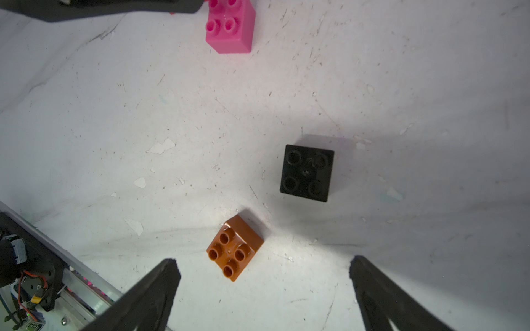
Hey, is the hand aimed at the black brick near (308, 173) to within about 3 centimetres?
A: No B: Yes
A
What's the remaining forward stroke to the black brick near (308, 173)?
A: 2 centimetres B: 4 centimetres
B
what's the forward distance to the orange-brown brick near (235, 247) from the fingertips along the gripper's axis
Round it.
4 centimetres.
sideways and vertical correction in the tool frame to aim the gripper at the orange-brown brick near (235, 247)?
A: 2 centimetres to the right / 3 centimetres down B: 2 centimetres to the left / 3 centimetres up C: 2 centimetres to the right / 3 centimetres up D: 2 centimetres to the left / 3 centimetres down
D
